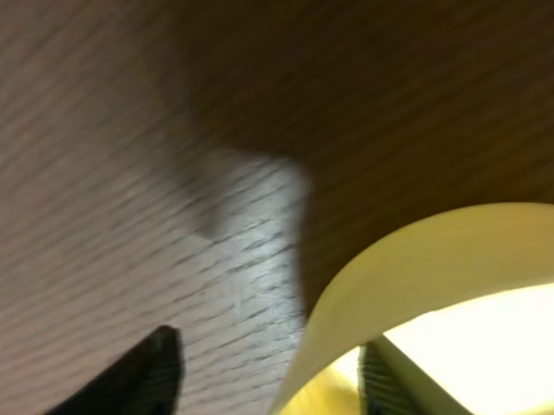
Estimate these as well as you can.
### Is a yellow bowl in the frame?
yes

